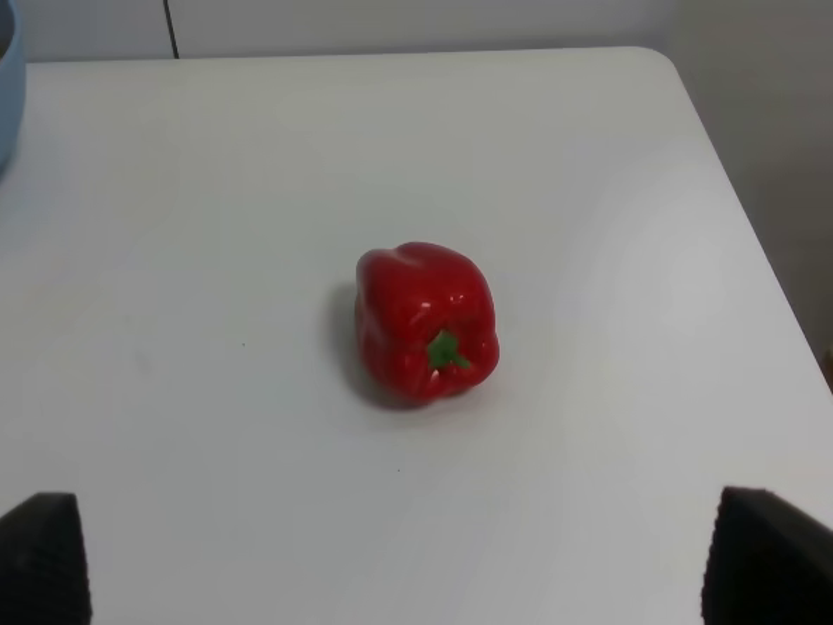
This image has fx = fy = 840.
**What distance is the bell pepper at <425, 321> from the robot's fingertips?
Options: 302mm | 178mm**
302mm

